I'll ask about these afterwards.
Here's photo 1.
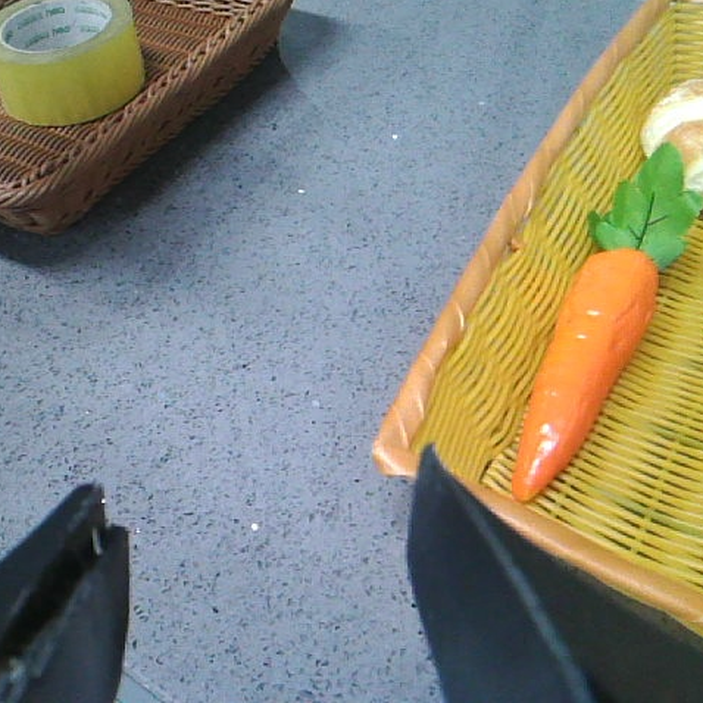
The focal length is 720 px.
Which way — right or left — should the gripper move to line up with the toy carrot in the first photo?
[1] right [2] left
[1] right
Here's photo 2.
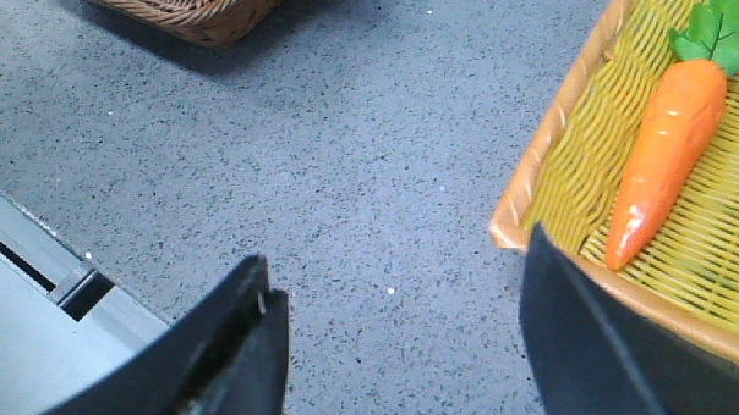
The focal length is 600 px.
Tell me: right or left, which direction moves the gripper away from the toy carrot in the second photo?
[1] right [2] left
[2] left
